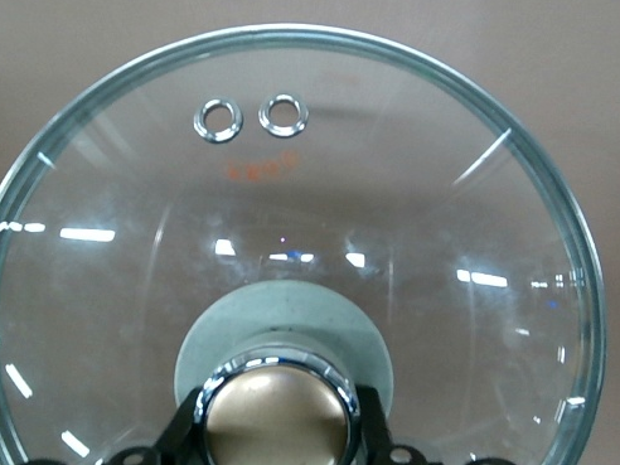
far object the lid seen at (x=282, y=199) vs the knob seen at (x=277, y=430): the lid
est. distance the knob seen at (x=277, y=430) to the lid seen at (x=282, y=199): 181 millimetres
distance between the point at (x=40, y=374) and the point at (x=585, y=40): 343 millimetres
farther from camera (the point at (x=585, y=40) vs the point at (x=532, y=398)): the point at (x=585, y=40)
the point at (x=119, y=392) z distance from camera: 225 millimetres
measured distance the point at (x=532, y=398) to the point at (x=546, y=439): 21 millimetres
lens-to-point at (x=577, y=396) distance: 192 millimetres
